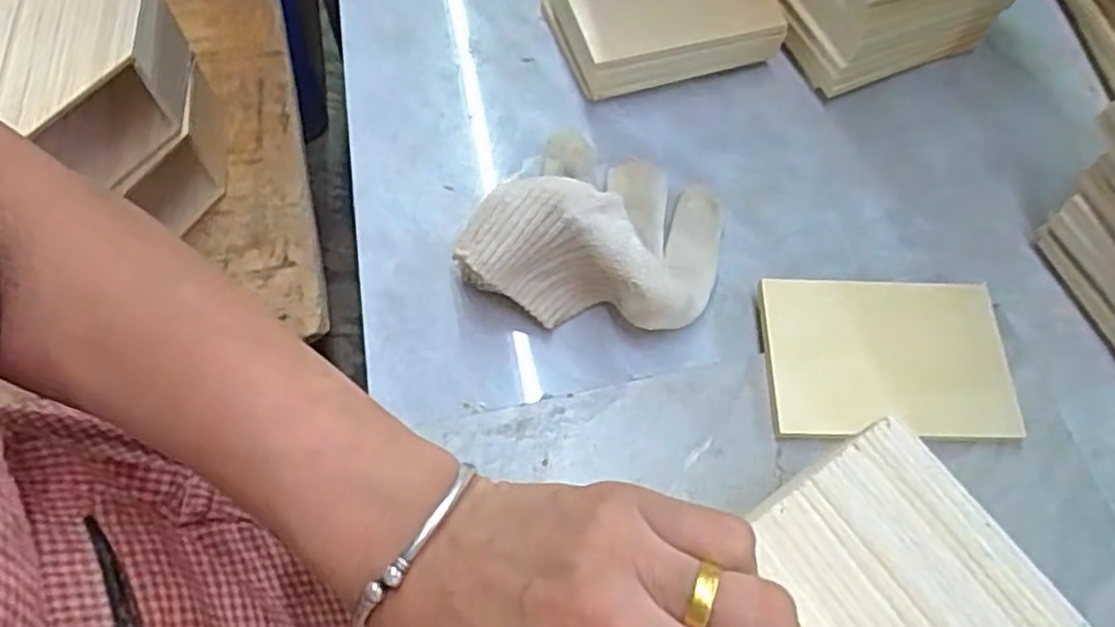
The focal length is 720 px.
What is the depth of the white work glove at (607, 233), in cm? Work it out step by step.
Opposite edges: (458, 237), (721, 237)
Physical size ≈ 12.2 cm
Size in the image = 721 - 458 = 263 px
Depth = focal length × physical size / size in the image = 720 × 12.2 / 263 = 33.4 cm
